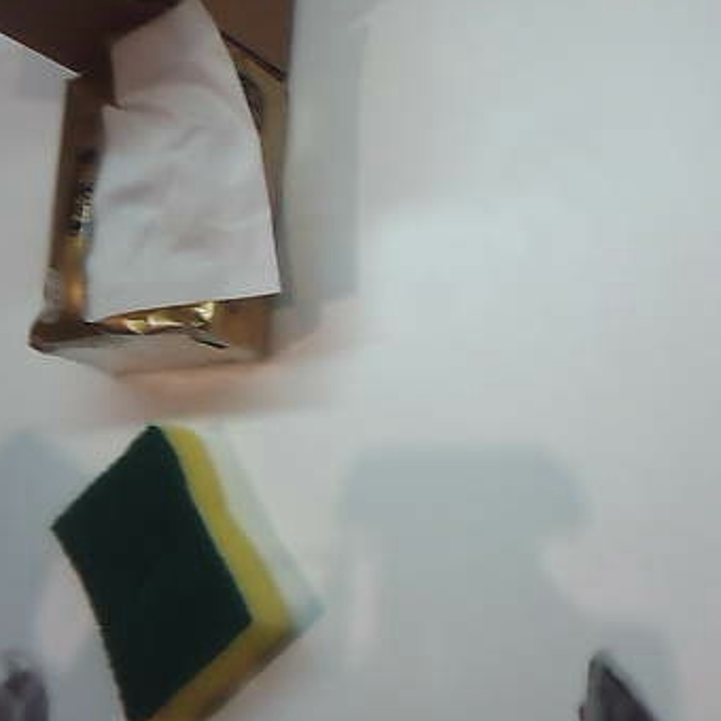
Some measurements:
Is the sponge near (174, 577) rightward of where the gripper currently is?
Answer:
No
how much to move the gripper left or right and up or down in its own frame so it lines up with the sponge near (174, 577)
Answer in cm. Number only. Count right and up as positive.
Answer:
(-9.1, -21.9)
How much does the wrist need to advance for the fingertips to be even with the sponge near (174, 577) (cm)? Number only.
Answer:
20.9
